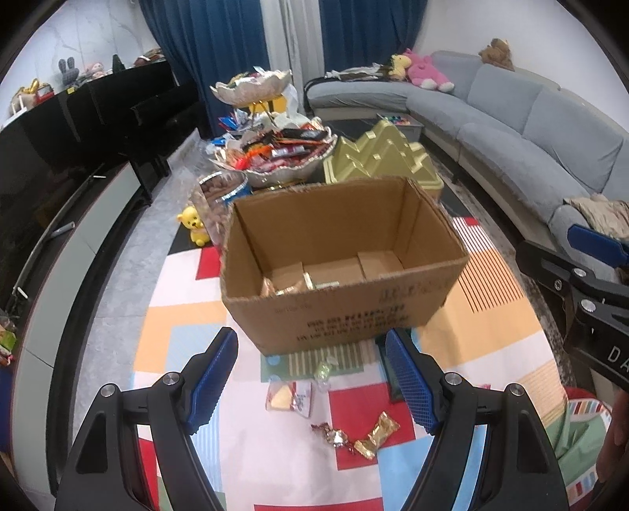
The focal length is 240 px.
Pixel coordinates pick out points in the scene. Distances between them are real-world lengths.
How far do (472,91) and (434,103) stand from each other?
0.63m

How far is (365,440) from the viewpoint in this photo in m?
0.22

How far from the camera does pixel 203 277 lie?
0.41 m

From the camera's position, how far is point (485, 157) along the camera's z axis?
80.4 cm

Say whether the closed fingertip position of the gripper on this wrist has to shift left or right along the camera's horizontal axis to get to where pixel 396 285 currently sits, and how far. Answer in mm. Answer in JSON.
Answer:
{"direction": "right", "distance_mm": 74}

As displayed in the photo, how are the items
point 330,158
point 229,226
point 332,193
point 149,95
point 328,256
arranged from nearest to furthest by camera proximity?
point 229,226
point 332,193
point 328,256
point 330,158
point 149,95

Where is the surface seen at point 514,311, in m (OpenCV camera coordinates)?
(0.343, 0.075, 0.297)

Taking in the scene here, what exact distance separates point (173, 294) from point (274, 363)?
23.6 cm

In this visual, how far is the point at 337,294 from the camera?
0.649ft

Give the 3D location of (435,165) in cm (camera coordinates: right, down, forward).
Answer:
(83.0, -67.9, 136.3)

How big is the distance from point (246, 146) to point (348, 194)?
0.38 meters

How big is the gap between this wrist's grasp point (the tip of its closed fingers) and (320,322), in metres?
0.11

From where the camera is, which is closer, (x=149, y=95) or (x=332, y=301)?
(x=332, y=301)

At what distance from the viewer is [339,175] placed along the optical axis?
14.68 inches

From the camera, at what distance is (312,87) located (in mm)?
1574

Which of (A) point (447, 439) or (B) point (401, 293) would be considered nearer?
(A) point (447, 439)

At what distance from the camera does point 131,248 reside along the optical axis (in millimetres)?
1163

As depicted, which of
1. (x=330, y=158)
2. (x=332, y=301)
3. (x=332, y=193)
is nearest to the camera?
(x=332, y=301)

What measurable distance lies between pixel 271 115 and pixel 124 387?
1182 millimetres

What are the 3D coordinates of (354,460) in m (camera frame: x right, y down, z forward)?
(0.049, 0.223, 0.211)

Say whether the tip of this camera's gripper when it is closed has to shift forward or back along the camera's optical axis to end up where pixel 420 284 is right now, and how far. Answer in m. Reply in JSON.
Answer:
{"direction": "forward", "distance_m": 0.077}

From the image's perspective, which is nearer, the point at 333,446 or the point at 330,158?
the point at 333,446

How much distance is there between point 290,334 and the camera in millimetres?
252

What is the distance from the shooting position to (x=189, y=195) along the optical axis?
453 millimetres

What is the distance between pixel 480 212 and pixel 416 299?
1.18 metres

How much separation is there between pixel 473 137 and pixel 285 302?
123.1 cm

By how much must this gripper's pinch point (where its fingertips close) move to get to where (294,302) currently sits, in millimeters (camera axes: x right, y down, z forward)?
(-14, -6, 68)
